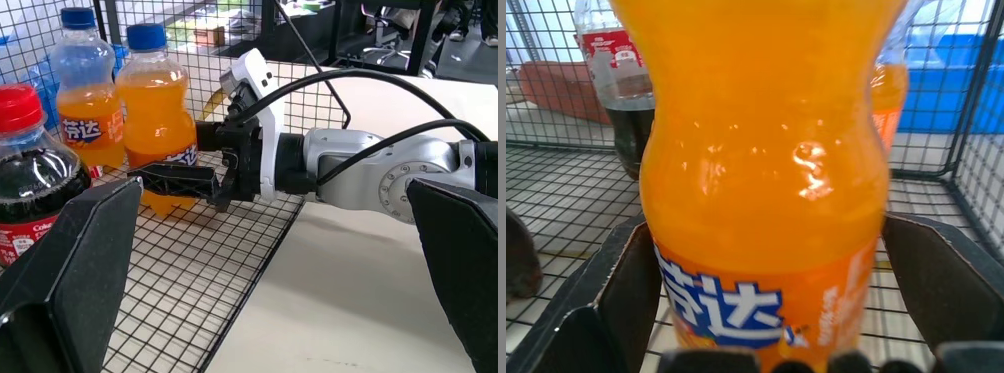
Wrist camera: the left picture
Operator: Determine the distance from the spot at column 150, row 244 to the similar orange bottle at column 86, row 99.
Robot: roughly 15 cm
Operator: what is distance of the similar orange bottle at column 86, row 99 to the camera
Robot: roughly 36 cm
Operator: Which is at a greater distance from the camera, the spot at column 263, row 133 or the spot at column 273, row 224?
Robot: the spot at column 273, row 224
Operator: How far off is the spot at column 301, row 234 from whoever took this picture?
Robot: roughly 34 cm
Operator: distance from camera to the spot at column 356, row 300?
Robot: roughly 28 cm
Operator: I need to know: is the spot at column 49, row 253 over 10 cm from the camera?
Robot: no
Operator: Tell me the distance from the camera to the spot at column 150, row 244.
Robot: roughly 32 cm
